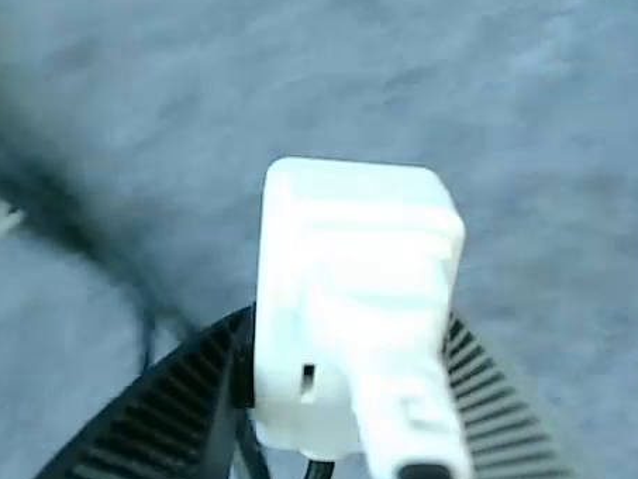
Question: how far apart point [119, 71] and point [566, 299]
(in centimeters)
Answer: 13.6

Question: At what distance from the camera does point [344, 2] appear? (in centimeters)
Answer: 14.9

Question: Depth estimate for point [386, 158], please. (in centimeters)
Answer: 16.6

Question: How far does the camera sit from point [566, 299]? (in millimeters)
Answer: 182

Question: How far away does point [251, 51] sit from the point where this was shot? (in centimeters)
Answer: 15.4

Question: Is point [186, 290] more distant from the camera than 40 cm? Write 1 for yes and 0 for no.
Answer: 0

